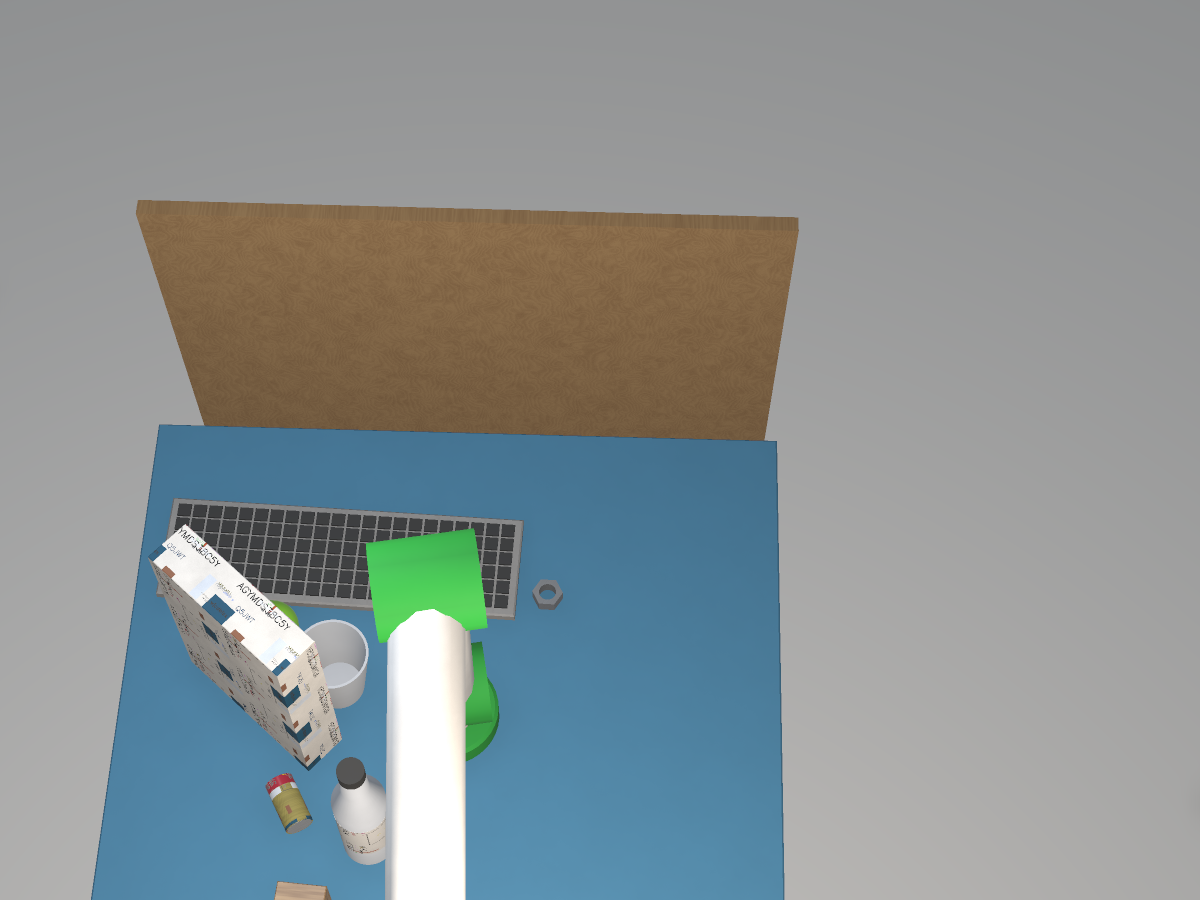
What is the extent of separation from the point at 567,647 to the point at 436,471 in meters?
0.289

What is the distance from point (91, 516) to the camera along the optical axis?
3388mm

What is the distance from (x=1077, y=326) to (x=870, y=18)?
740 millimetres

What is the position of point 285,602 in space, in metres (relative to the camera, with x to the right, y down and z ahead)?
(-0.379, 0.184, 2.521)

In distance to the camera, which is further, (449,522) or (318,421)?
(318,421)

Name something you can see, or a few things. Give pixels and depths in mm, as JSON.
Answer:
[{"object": "bottle", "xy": [360, 812], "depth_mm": 2242}, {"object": "box", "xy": [247, 646], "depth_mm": 2189}]

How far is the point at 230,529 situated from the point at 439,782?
80.7cm

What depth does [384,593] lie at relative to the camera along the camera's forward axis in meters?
1.868

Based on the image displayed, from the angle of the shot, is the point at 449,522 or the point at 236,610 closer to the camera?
the point at 236,610

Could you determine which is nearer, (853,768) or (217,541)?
(217,541)

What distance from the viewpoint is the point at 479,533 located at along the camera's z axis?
256.0 centimetres

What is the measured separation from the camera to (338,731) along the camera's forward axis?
2423mm

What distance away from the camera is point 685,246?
8.416 ft

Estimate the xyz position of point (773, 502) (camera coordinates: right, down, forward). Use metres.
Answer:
(0.216, 0.065, 2.603)

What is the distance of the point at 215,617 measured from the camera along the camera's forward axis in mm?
2205

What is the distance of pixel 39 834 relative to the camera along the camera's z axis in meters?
3.136

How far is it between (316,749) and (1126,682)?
1.437 meters

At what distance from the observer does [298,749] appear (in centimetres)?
238.0
